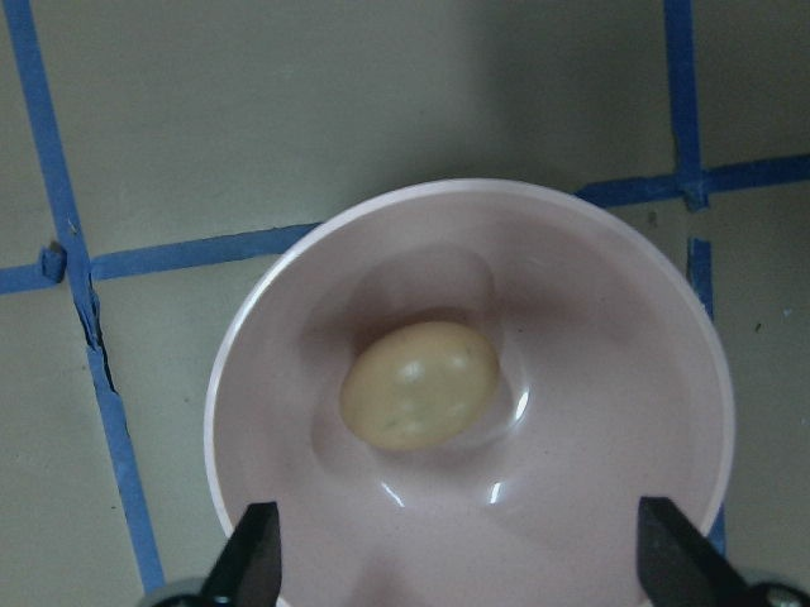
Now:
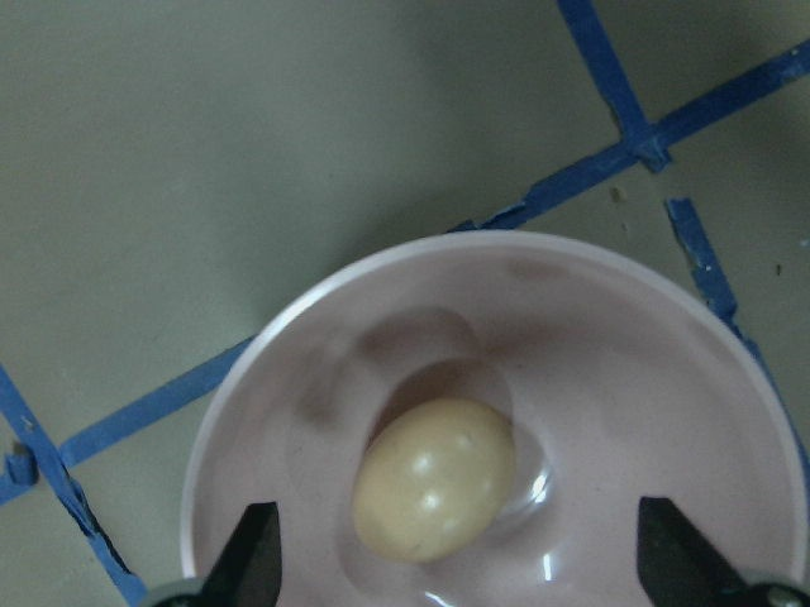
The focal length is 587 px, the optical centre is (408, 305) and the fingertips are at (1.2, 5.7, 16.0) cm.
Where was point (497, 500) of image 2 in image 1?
[464, 422]
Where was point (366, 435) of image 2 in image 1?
[372, 334]
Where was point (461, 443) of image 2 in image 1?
[454, 362]
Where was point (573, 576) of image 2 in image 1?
[514, 506]
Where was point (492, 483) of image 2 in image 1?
[466, 407]
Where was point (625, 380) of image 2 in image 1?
[608, 367]
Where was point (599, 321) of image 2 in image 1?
[607, 310]
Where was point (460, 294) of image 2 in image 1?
[498, 248]
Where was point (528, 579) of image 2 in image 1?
[473, 497]
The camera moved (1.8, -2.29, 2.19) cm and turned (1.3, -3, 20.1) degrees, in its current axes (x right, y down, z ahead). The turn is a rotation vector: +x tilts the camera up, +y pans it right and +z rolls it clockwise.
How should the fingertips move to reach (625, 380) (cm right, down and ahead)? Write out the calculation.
Same point in image 1: (608, 367)
Lens distortion: small
Without the rotation = (608, 367) rotated by (-1.3, 3, -20.1) degrees = (654, 302)
Disparity in y = 302 - 380 = -78 px
Pixels from centre = 302 - 305 = -3 px
Depth = (focal length * move down - pixels from centre * move ahead) / disparity = (587 * (-2.29) - (-3) * 2.19) / (-78) = (-1344.23 - (-6.57)) / (-78) = -1337.66 / (-78) = 17.1 cm
Right of the camera = (x - centre x) * depth / focal length = (625 - 408) * 17.1 / 587 = 6.3 cm
Down from the camera = (y - centre y) * depth / focal length = (380 - 305) * 17.1 / 587 = 2.2 cm
From the fingertips = (right, down, depth) - fingertips = (6.3, 2.2, 17.1) - (1.2, 5.7, 16.0) = (5.1, -3.5, 1.1) cm
If I closed now, would that point be between the fingertips? no
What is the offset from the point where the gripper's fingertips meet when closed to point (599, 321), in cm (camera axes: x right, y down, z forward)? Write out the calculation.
Same point in image 1: (607, 310)
Lens distortion: small
Without the rotation = (607, 310) rotated by (-1.3, 3, -20.1) degrees = (633, 248)
Disparity in y = 248 - 321 = -73 px
Pixels from centre = 248 - 305 = -57 px
Depth = (focal length * move down - pixels from centre * move ahead) / disparity = (587 * (-2.29) - (-57) * 2.19) / (-73) = (-1344.23 - (-124.83)) / (-73) = -1219.4 / (-73) = 16.7 cm
Right of the camera = (x - centre x) * depth / focal length = (599 - 408) * 16.7 / 587 = 5.4 cm
Down from the camera = (y - centre y) * depth / focal length = (321 - 305) * 16.7 / 587 = 0.5 cm
From the fingertips = (right, down, depth) - fingertips = (5.4, 0.5, 16.7) - (1.2, 5.7, 16.0) = (4.2, -5.2, 0.7) cm
If I closed now, would that point be between the fingertips? no
